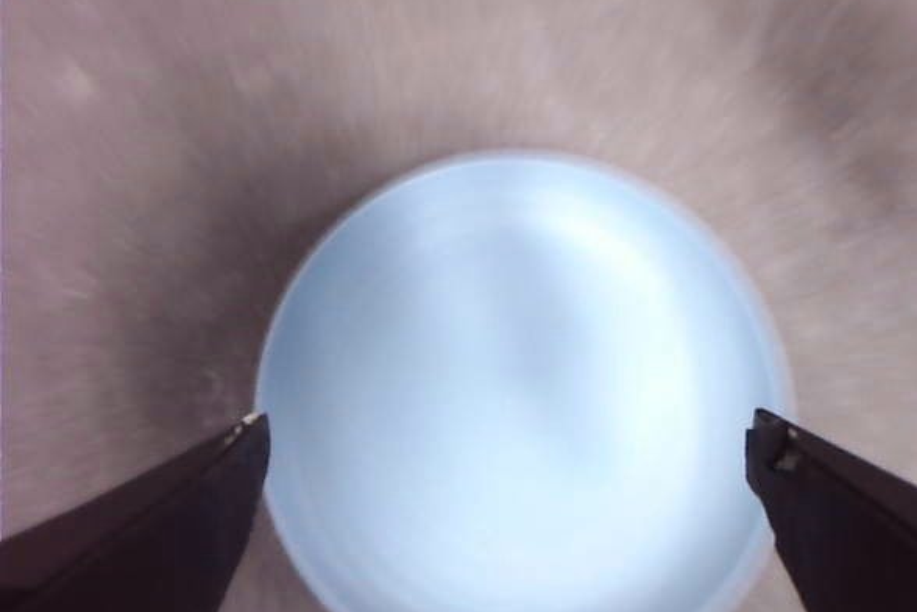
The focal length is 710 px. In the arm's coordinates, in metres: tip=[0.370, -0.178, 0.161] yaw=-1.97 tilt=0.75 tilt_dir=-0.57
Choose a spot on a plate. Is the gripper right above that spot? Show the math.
Plate: at (521, 361)
Where the gripper would land: (453, 509)
Error right in the image ≈ 0.027 m
Error up in the image ≈ 0.058 m
Image right, in the arm's axes = (cos(yaw), sin(yaw)) = (cos(-1.97), sin(-1.97)) = (-0.389, -0.921)
Image up, in the arm's axes = (-sin(yaw), cos(yaw)) = (0.921, -0.389)
Move = error right * image right + error up * image up = 0.027 * (-0.389, -0.921) + 0.058 * (0.921, -0.389) = (0.043, -0.047) m
Goal = tip + move = (0.370, -0.178) + (0.043, -0.047) = (0.413, -0.225) m
Distance to move = sqrt(0.043^2 + (-0.047)^2) = 0.064 m
Lined up (within 0.02 m)? 0.064 >= 0.02, so no
